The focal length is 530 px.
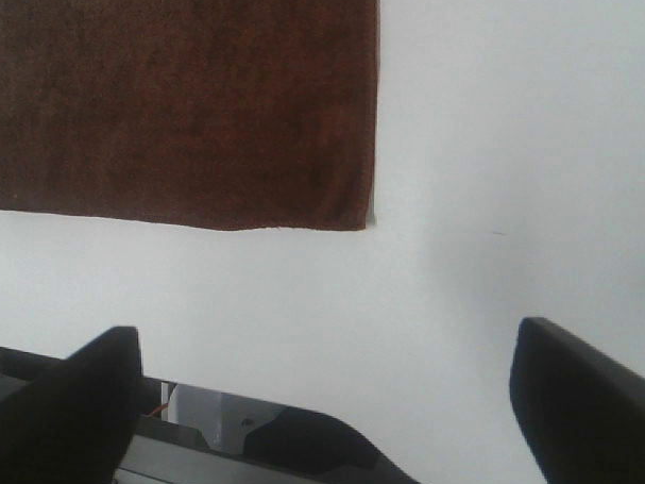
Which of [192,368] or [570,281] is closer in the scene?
[570,281]

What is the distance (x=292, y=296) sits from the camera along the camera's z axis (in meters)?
0.27

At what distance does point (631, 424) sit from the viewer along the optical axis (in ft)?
0.26

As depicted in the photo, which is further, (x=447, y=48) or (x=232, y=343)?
(x=232, y=343)

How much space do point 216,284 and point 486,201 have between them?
14.4 centimetres

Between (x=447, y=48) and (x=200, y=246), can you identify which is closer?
(x=447, y=48)

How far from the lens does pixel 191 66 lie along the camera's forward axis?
0.28 m

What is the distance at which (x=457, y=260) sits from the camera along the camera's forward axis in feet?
0.76

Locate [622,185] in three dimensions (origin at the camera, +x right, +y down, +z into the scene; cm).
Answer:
(11.5, -2.2, 20.5)

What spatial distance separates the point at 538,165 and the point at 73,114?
0.832 ft

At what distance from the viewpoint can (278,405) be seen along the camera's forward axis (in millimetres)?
272

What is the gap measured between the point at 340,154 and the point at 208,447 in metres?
0.17

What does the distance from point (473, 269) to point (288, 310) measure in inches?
3.65

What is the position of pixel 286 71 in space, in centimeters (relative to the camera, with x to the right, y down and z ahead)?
(-1.7, -8.2, 25.5)

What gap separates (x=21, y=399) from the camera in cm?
8.7

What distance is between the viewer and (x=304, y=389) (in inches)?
10.47

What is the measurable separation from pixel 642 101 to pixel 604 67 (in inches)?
0.75

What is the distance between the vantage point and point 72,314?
12.82 inches

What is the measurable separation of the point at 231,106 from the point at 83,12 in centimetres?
11.4

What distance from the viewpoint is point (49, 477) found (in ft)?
0.28

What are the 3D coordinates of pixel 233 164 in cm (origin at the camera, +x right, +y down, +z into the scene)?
(-4.6, -4.0, 27.1)
